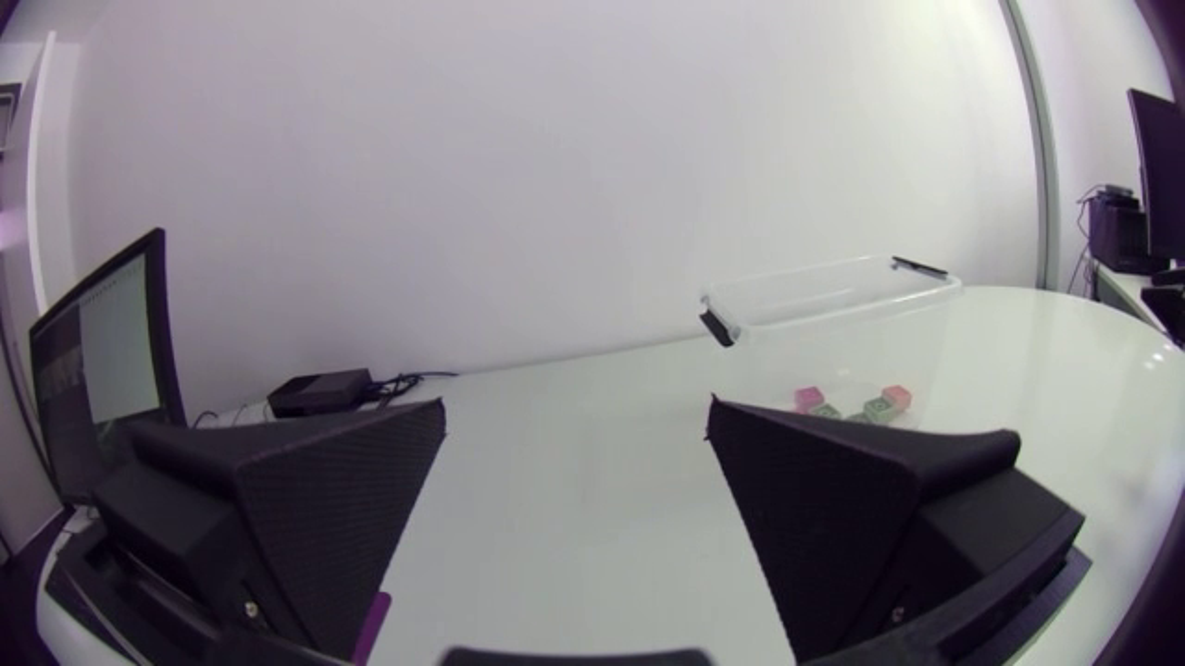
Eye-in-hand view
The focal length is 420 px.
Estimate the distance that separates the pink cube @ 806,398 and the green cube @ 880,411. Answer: 10.9 centimetres
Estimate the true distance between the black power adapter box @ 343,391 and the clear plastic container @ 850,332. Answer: 81.3 centimetres
